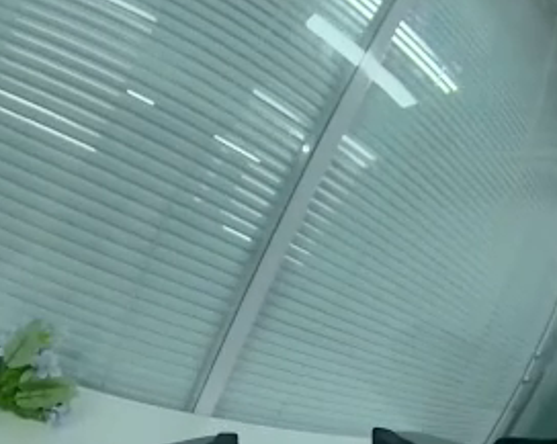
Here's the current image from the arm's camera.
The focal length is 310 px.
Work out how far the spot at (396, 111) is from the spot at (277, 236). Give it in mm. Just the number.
340
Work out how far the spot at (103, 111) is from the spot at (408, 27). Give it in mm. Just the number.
572
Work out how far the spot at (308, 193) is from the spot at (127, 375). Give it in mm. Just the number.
411
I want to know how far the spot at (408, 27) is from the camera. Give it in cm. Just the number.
56.3
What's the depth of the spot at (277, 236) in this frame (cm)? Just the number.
46.8
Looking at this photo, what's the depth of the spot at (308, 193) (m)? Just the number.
0.479
